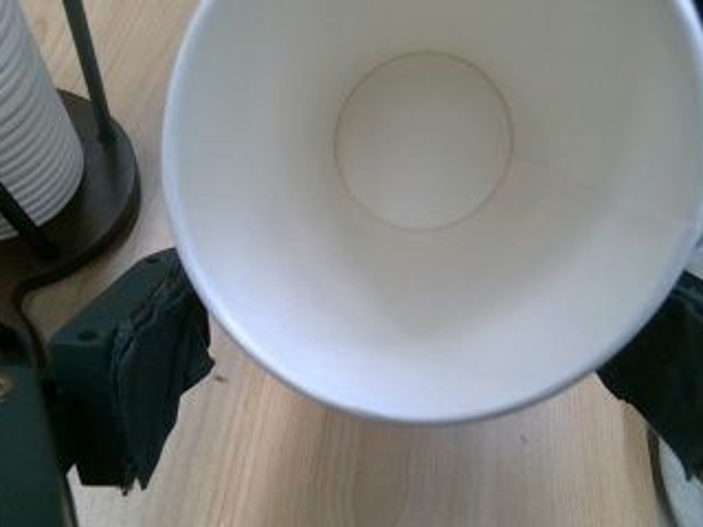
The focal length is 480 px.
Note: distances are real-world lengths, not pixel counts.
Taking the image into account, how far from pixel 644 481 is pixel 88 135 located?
304 mm

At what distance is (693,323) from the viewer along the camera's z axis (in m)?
0.072

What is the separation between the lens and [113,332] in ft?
0.219

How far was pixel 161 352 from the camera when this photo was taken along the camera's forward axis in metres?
0.077

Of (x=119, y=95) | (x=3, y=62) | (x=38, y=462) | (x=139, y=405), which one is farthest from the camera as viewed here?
(x=119, y=95)

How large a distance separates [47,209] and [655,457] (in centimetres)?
29.3

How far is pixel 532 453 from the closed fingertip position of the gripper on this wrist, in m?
0.143

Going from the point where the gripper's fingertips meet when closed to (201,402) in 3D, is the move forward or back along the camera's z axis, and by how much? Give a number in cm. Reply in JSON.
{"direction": "forward", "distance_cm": 7.8}

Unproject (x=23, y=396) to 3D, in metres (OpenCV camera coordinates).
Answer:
(-0.042, 0.017, 0.061)

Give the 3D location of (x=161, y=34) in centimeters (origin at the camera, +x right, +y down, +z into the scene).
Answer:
(-11.2, -13.6, 28.0)

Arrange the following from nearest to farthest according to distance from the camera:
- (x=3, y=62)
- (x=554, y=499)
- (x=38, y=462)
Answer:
1. (x=38, y=462)
2. (x=3, y=62)
3. (x=554, y=499)

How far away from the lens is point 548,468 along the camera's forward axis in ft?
0.686

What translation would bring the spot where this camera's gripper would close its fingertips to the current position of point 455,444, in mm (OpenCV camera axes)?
(36, 71, 92)

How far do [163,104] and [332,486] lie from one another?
0.209 m

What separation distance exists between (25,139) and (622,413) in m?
0.280

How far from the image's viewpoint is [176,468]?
0.589 ft

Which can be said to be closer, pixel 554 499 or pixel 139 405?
pixel 139 405

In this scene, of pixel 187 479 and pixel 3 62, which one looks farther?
pixel 187 479

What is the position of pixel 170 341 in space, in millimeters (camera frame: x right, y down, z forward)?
(-30, 13, 79)

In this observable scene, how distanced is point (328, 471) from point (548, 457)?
0.099 meters

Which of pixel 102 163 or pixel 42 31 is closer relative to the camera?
pixel 102 163

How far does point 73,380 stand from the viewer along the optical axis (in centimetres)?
6.5

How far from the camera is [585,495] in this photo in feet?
0.680

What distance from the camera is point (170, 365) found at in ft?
0.262

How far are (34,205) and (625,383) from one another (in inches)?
8.25

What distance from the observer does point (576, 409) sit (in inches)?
8.84

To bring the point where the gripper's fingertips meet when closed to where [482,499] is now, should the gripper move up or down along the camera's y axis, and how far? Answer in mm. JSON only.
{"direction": "down", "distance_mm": 91}
